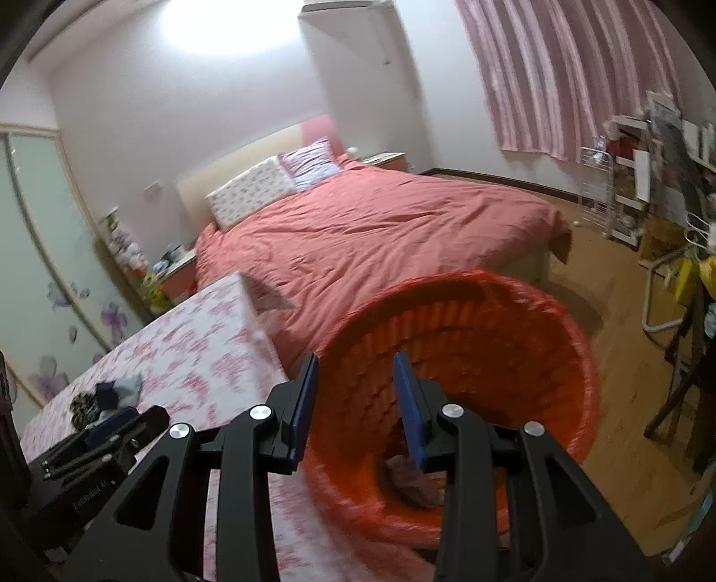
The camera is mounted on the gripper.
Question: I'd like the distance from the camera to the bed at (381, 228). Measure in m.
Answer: 1.10

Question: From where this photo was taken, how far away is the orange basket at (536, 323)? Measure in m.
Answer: 0.23

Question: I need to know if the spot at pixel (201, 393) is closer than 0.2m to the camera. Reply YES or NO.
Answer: NO

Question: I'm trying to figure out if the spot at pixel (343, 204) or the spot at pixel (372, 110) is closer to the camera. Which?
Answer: spot at pixel (343, 204)

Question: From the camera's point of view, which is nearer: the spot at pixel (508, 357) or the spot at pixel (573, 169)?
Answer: spot at pixel (508, 357)

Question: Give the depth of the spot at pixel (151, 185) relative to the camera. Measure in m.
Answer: 1.71

